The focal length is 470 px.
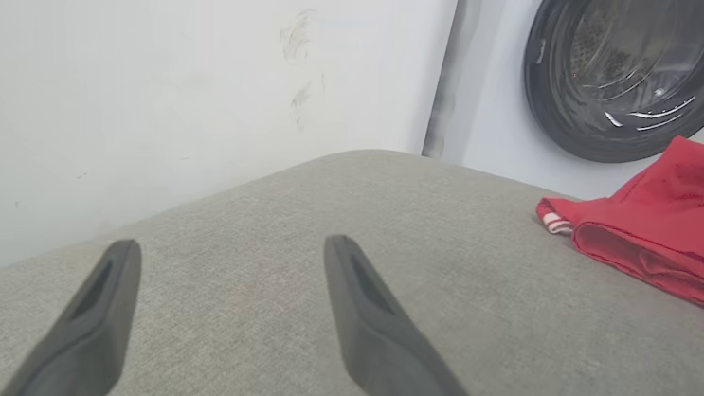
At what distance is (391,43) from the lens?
86.3 centimetres

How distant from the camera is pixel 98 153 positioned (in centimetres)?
45.4

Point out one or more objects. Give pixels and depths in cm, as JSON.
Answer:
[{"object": "garment", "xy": [701, 246], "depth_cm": 33.6}, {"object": "white washing machine", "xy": [644, 33], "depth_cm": 90.9}, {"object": "pale wall", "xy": [29, 80], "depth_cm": 37.5}]

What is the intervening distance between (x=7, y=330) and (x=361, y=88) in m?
0.71

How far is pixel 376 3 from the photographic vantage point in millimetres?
790

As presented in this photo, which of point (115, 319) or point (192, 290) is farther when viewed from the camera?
point (192, 290)

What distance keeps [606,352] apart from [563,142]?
2.494 ft

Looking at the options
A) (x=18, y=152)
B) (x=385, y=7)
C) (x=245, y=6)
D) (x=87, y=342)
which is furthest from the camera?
(x=385, y=7)

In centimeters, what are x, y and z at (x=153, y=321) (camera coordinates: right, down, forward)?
(-9.8, 6.1, 21.5)

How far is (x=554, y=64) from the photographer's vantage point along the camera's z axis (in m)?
0.90

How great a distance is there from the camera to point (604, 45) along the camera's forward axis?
3.015 feet

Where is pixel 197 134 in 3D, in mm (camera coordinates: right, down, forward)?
(-194, -82, 566)

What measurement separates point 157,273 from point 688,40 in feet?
3.24

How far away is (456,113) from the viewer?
1.00m

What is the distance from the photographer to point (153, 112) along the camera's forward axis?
1.647 ft

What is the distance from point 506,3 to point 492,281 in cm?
72.6

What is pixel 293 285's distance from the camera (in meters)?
0.26

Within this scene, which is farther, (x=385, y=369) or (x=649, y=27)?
(x=649, y=27)
